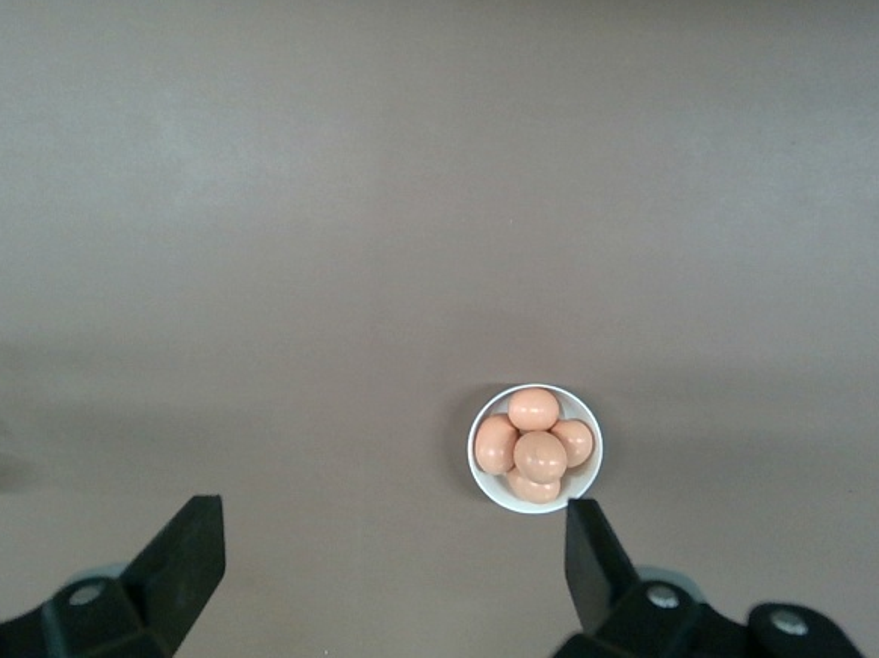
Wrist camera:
How far does the arm still need to advance before the fingertips are even with the egg at (497, 435)? Answer: approx. 0.342 m
Looking at the image, how far left or right of the fingertips is the egg at (497, 435)? Answer: right 0.066 m
